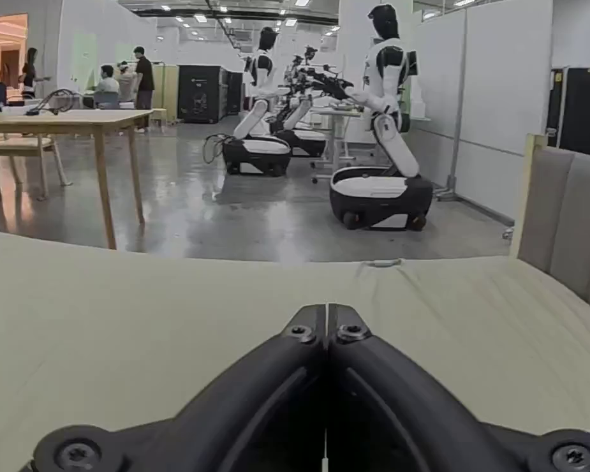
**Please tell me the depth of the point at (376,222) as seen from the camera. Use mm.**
The camera is 2384 mm from the point at (376,222).

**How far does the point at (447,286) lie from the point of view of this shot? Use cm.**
The camera is 83.9 cm from the point at (447,286).

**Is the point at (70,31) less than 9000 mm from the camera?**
yes

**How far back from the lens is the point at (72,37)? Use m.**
The camera is 5.391 m from the point at (72,37).

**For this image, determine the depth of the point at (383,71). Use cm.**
203.8 cm, roughly.

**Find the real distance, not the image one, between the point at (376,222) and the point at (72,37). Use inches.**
That's roughly 265.2 in.

